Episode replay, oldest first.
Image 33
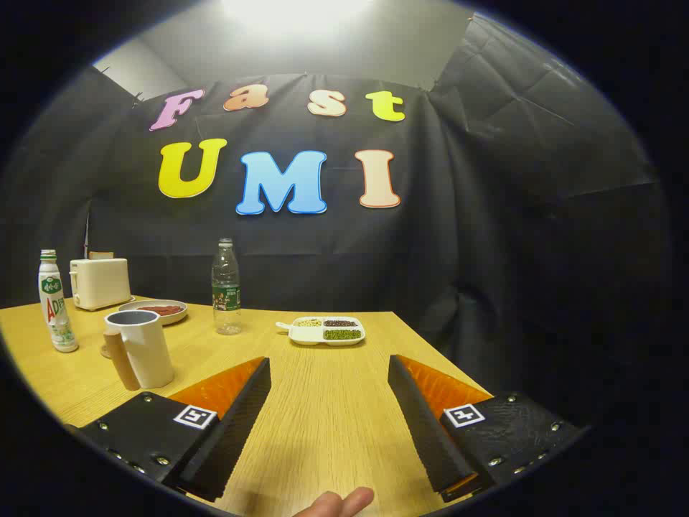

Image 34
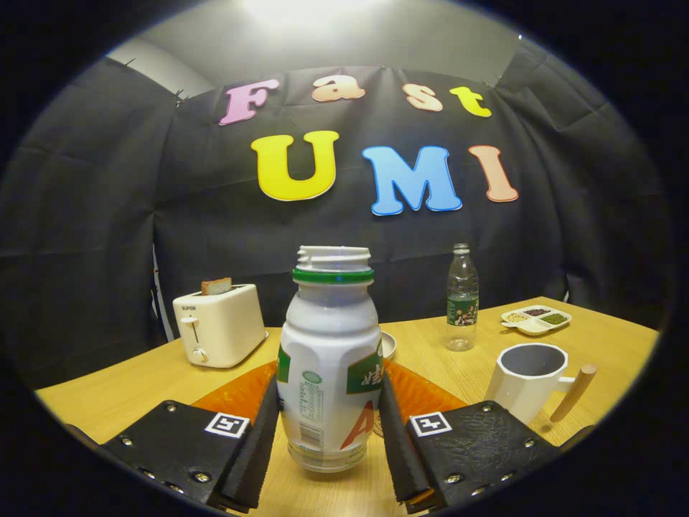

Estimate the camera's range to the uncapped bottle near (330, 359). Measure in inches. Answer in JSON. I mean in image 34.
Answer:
{"estimate_in": 3.5}
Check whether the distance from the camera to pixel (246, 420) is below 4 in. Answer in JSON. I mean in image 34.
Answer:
{"estimate": true}
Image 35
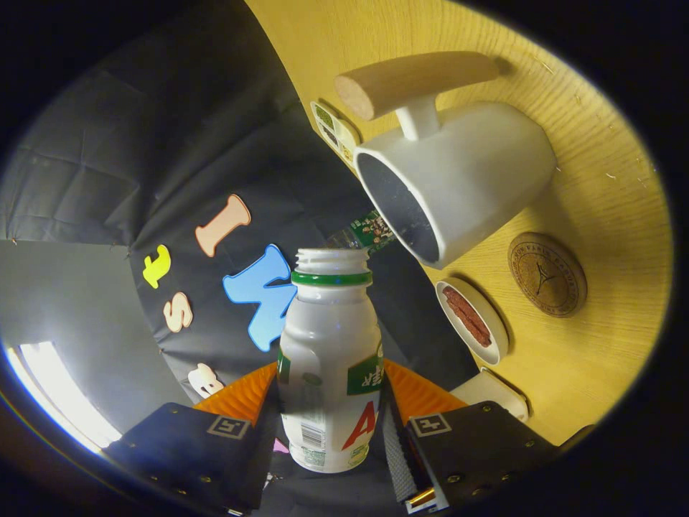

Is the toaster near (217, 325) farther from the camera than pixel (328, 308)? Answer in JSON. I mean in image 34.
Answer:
{"estimate": true}
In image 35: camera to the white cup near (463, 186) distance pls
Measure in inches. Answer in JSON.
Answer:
{"estimate_in": 3.2}
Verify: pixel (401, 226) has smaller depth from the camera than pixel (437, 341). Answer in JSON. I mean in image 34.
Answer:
{"estimate": false}
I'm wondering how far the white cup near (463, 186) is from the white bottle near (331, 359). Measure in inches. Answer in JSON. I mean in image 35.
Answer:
{"estimate_in": 3.8}
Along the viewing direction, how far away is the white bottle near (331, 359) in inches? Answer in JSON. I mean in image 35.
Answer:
{"estimate_in": 3.6}
